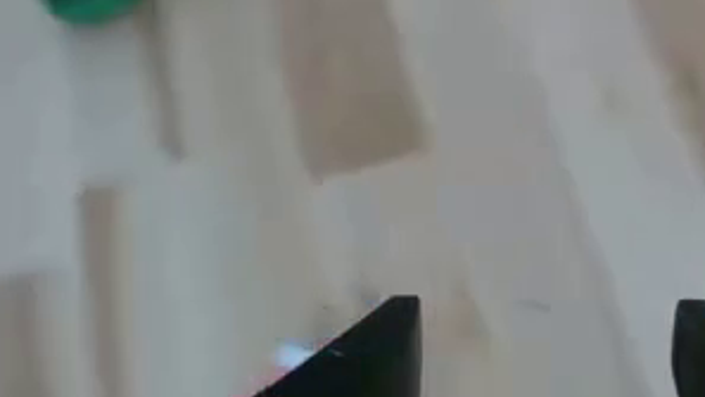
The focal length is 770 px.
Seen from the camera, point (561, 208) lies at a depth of 26.0 cm.
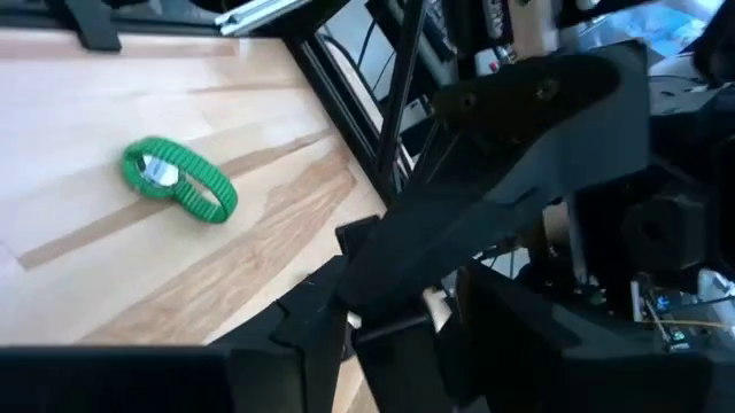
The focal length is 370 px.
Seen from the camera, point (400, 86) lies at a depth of 46.4 cm.
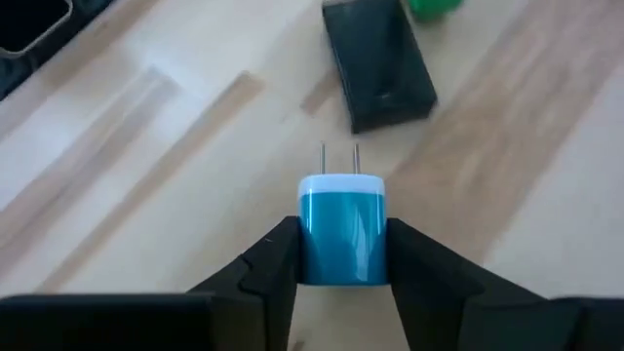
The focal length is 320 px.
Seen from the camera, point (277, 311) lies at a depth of 7.1 cm.
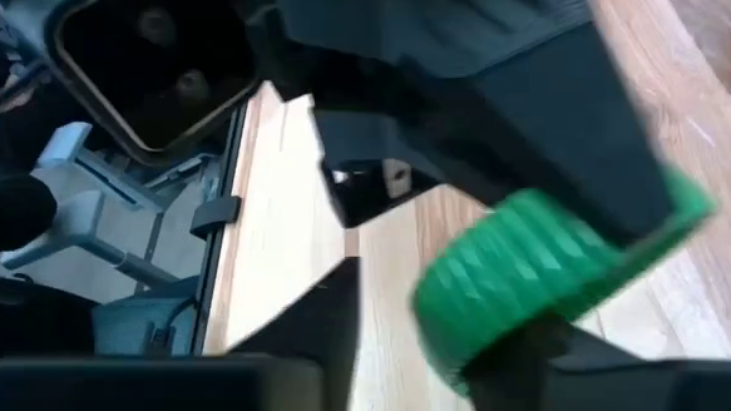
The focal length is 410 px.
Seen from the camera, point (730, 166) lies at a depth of 19.6 cm.
